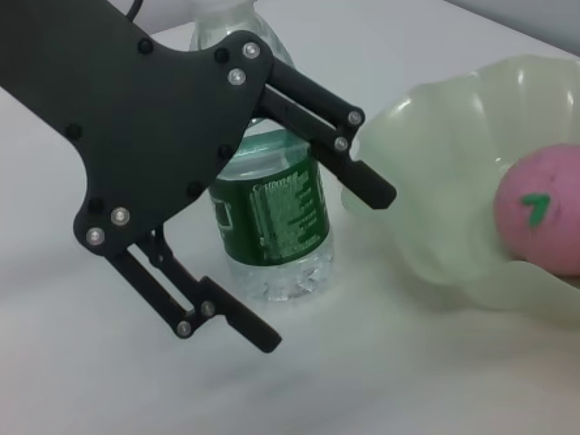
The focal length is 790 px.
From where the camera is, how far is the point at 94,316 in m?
0.445

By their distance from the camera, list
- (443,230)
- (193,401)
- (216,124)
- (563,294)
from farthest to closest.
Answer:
(443,230), (193,401), (563,294), (216,124)

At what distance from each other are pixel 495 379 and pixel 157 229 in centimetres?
17.8

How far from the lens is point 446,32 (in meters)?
0.686

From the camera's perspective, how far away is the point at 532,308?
0.375m

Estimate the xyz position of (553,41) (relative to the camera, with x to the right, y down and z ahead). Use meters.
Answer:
(0.210, -0.141, 0.636)

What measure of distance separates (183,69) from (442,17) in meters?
0.514

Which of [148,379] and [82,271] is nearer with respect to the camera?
[148,379]

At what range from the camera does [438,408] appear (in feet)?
1.143

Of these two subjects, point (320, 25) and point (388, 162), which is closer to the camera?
point (388, 162)

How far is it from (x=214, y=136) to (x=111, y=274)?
247 millimetres

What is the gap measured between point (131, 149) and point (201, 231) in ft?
0.819

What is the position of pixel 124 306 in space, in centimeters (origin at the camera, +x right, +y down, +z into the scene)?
(-9.3, 5.0, 44.8)

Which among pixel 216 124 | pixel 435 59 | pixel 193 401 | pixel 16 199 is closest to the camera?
pixel 216 124

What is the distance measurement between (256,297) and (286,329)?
1.16 inches

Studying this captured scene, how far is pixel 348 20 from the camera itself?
0.751m

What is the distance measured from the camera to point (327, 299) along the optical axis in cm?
42.1

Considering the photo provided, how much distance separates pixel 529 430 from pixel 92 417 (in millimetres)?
201

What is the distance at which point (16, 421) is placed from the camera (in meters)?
0.389

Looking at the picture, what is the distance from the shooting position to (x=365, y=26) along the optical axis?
2.399 feet

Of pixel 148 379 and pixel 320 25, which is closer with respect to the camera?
pixel 148 379

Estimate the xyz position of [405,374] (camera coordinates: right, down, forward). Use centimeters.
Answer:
(5.4, 7.3, 36.8)

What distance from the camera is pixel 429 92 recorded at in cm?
47.5
